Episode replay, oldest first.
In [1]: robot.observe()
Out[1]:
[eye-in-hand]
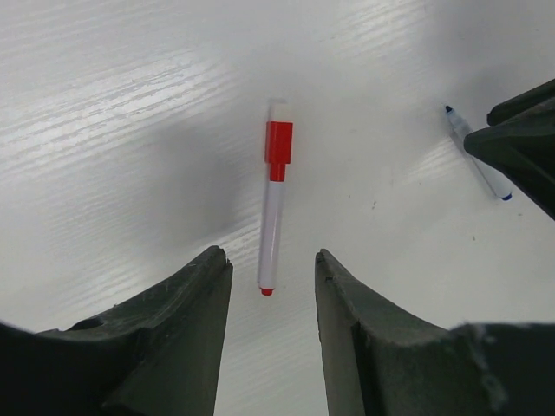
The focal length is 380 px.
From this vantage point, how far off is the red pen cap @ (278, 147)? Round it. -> Approximately 21 centimeters
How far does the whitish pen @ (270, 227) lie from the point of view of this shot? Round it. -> Approximately 23 centimeters
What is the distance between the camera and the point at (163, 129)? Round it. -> Approximately 20 centimeters
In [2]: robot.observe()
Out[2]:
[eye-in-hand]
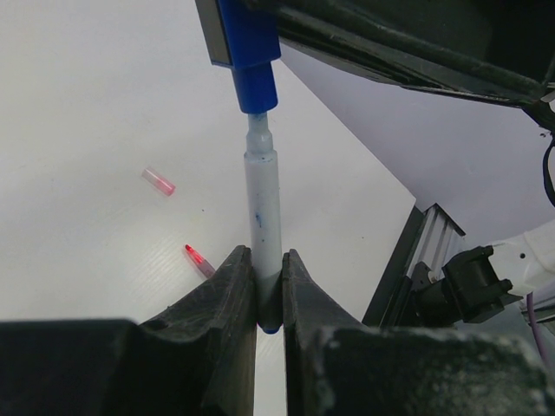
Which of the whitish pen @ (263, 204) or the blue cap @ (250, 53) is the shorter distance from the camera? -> The blue cap
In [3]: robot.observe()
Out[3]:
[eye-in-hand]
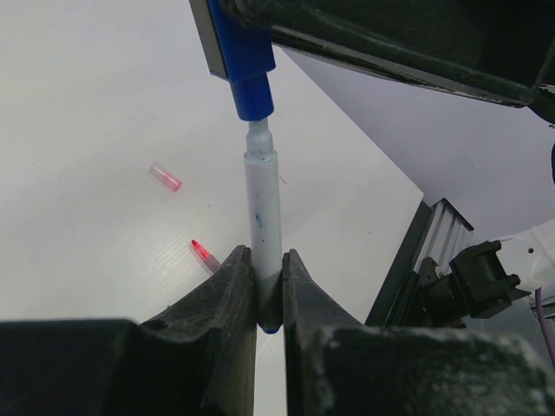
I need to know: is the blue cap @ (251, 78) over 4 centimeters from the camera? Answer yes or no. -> Yes
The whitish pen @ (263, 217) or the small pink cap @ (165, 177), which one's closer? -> The whitish pen
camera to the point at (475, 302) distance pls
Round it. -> Approximately 47 centimeters
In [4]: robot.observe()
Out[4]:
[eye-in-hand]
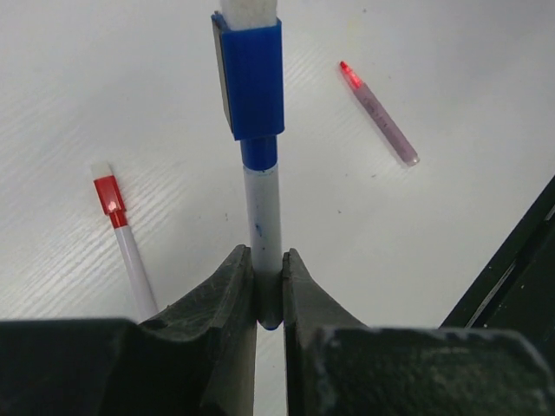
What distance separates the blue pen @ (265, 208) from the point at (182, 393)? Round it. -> Approximately 6 centimeters
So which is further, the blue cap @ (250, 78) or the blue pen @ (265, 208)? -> The blue pen
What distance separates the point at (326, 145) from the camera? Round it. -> Approximately 30 centimeters
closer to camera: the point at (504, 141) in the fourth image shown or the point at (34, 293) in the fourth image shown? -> The point at (34, 293) in the fourth image shown
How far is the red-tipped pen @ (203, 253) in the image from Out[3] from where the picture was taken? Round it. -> Approximately 41 centimeters
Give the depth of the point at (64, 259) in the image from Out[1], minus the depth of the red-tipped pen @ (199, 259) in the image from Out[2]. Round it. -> -20 centimeters
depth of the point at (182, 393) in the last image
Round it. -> Approximately 5 centimeters
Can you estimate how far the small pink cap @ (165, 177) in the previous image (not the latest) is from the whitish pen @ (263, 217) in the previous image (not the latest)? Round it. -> Approximately 35 centimeters
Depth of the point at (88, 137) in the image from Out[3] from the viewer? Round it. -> Approximately 41 centimeters
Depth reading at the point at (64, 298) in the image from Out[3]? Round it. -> Approximately 32 centimeters
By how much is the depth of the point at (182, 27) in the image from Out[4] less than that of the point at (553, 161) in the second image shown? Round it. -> 37 centimeters
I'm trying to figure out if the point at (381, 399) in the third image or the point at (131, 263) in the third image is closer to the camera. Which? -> The point at (381, 399) in the third image
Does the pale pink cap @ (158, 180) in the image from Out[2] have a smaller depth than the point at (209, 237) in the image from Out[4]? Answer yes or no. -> No
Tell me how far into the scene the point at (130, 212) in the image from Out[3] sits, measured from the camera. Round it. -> Approximately 39 centimeters
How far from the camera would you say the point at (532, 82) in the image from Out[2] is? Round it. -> Approximately 9 centimeters
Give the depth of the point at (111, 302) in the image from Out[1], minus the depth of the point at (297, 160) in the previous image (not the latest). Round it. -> -38 centimeters
